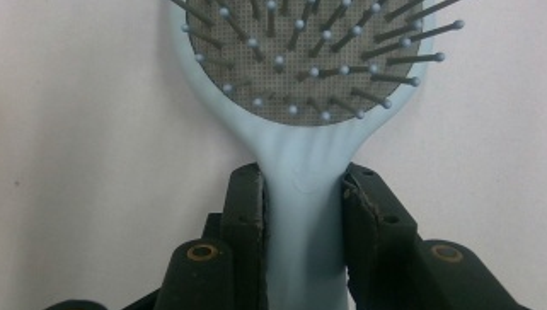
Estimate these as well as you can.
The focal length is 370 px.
Which one is deeper in the image, the surface at (29, 70) or the surface at (348, 137)? Reply in plain English.
Given the surface at (348, 137) and the surface at (29, 70), the farther one from the lens is the surface at (29, 70).
For this image, determine the depth of the surface at (176, 114). (Unit: meters) Reply in plain English.
From the lens, the surface at (176, 114) is about 0.115 m away.
the surface at (440, 212) vs the surface at (363, 200), which is further away
Reply in plain English.
Of the two, the surface at (440, 212) and the surface at (363, 200), the farther is the surface at (440, 212).
which one is more distant the surface at (305, 43) or the surface at (196, 132)
Reply in plain English.
Looking at the surface at (305, 43) and the surface at (196, 132), the one further back is the surface at (196, 132).
